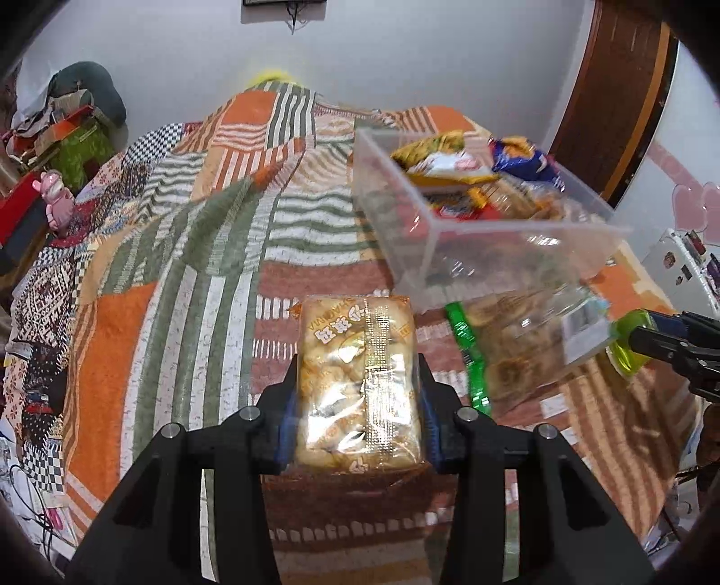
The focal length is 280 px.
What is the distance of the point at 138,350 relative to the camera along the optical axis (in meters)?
0.127

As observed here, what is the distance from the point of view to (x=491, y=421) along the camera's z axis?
0.070 metres

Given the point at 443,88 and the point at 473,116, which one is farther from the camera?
the point at 473,116

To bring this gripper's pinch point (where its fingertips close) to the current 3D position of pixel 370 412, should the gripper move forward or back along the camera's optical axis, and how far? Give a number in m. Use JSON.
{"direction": "back", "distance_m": 0.049}

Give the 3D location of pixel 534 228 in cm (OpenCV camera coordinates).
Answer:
(10.2, -3.7, 13.7)

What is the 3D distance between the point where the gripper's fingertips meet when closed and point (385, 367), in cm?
4.0

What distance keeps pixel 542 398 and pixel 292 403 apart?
14.8 centimetres

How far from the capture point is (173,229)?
211 millimetres

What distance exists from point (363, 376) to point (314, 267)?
13.3 centimetres

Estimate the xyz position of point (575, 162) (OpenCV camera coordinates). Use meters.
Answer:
(1.619, -0.975, 1.454)

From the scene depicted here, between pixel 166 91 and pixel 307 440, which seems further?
pixel 166 91

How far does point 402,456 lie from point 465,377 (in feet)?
0.296

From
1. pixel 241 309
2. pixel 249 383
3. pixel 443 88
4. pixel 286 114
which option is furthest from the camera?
pixel 443 88

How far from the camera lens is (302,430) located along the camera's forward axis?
0.256ft

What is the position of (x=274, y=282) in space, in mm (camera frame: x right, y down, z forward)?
(-63, -6, 192)

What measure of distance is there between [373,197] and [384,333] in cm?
14.1

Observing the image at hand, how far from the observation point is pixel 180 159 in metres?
0.395

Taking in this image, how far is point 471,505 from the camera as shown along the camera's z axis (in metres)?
0.043

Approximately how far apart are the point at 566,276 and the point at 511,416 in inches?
5.96

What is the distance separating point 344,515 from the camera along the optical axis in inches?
4.14

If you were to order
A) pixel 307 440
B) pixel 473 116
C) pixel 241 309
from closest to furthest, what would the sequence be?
1. pixel 307 440
2. pixel 241 309
3. pixel 473 116

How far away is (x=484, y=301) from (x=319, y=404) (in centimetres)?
13.0

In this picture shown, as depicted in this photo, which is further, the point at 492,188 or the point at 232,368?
the point at 492,188

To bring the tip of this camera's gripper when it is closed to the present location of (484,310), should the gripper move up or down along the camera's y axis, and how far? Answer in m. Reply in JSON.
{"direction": "up", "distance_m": 0.022}

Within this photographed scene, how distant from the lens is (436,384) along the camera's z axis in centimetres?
9.2

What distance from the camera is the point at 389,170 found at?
162 millimetres

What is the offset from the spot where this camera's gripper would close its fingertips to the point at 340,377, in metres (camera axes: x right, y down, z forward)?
(-0.007, -0.006, -0.041)
